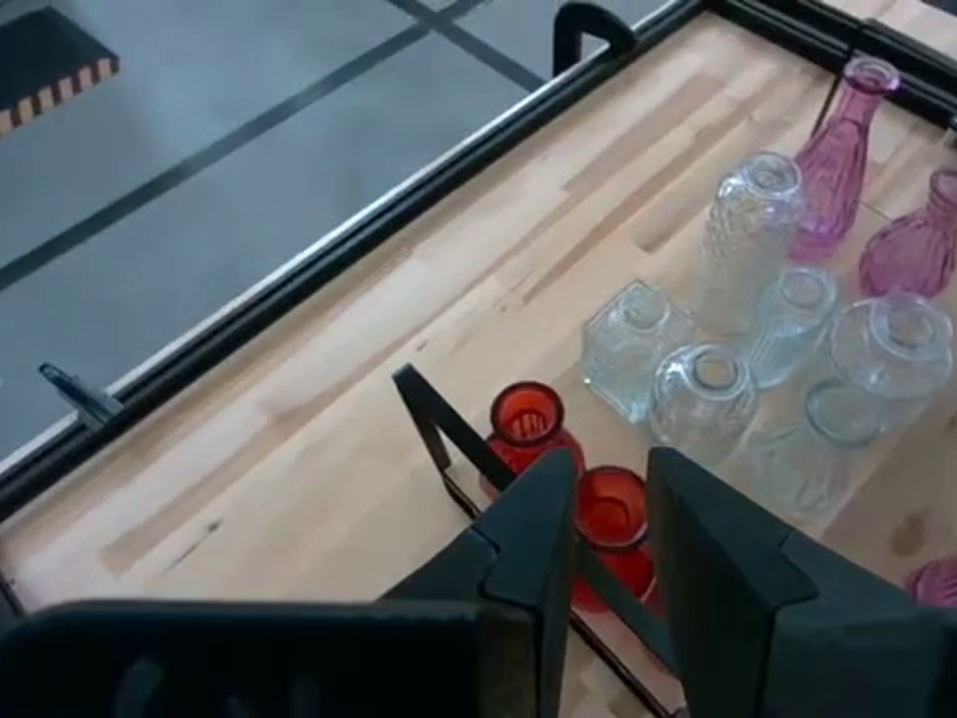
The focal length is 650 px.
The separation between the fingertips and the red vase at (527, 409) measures 9 inches.
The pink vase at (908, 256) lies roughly 16 inches from the fingertips.
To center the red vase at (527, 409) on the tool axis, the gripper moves 1 inch to the left and 3 inches down.
